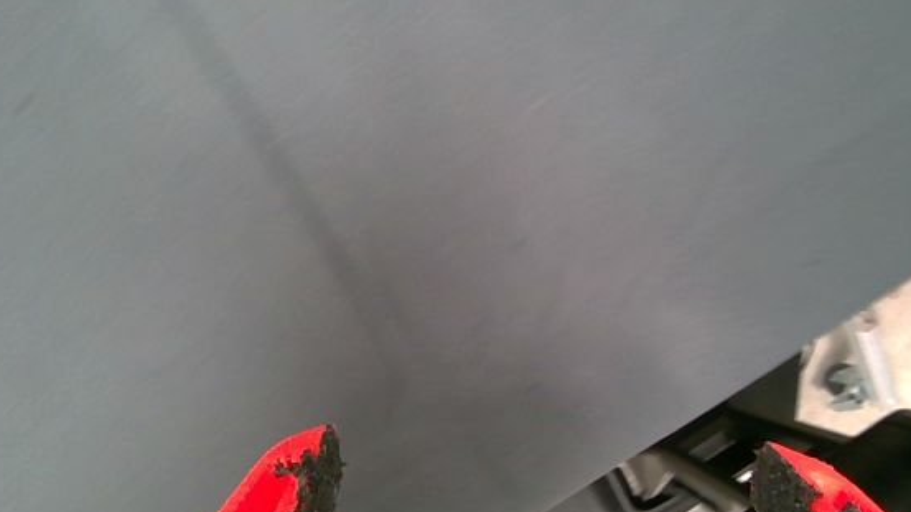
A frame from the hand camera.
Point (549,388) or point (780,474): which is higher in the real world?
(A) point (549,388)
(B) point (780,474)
B
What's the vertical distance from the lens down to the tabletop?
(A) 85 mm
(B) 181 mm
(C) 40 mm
B
